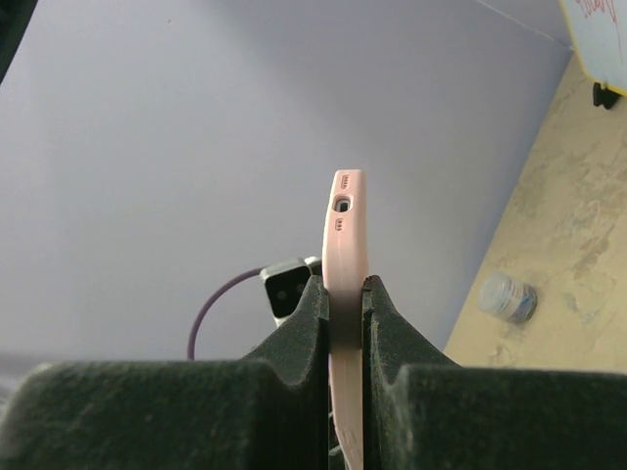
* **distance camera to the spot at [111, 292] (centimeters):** 78
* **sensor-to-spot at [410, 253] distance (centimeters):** 77
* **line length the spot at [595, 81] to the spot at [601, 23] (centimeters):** 12
